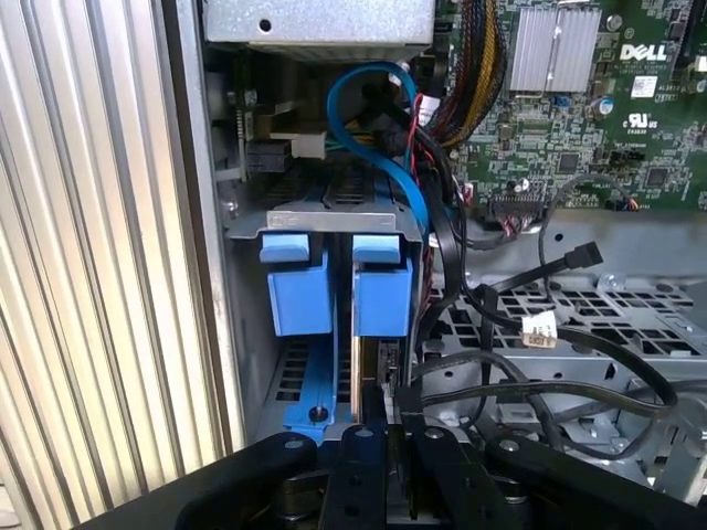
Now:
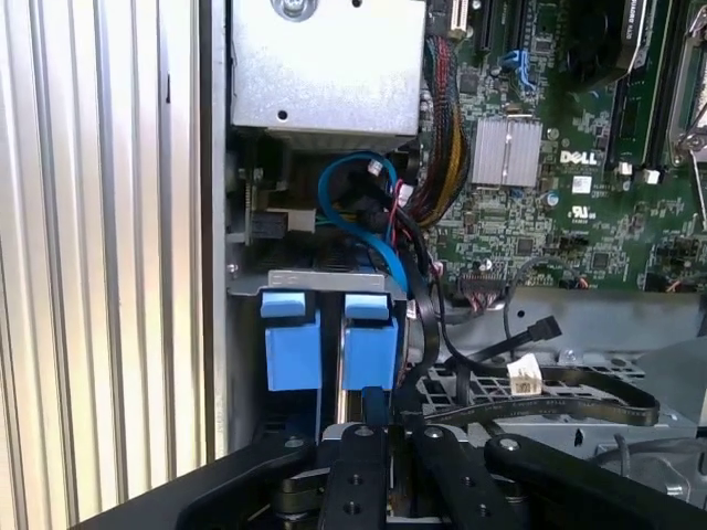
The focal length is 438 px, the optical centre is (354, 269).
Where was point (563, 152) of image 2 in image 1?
[625, 46]
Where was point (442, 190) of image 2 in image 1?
[471, 103]
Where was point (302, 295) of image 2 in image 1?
[305, 237]
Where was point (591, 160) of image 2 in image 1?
[660, 55]
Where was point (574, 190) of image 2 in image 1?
[634, 94]
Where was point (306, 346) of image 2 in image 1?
[313, 290]
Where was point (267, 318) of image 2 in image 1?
[269, 263]
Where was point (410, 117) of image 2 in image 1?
[423, 19]
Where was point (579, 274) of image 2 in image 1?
[629, 193]
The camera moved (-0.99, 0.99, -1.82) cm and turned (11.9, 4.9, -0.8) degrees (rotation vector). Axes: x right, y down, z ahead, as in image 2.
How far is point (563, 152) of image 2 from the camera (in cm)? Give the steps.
Match in image 1: (625, 46)
Lens distortion: small
Corrected for the turn = (625, 46) rotated by (-11.9, -4.9, 0.8) degrees = (560, 161)
Shift in y = 161 - 152 = 9 px, too small to triangulate
Depth ≈ 29.4 cm
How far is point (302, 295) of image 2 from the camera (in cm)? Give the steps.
Match in image 1: (305, 237)
Lens distortion: small
Corrected for the turn = (305, 237) rotated by (-11.9, -4.9, 0.8) degrees = (266, 328)
Shift in x = 266 - 302 = -36 px
Pixels from centre = 266 - 354 = -88 px
Depth = (focal length * move right - pixels from centre * move ahead) / shift = (438 * (-0.99) - (-88) * (-1.82)) / (-36) = (-433.62 - 160.16) / (-36) = -593.78 / (-36) = 16.5 cm
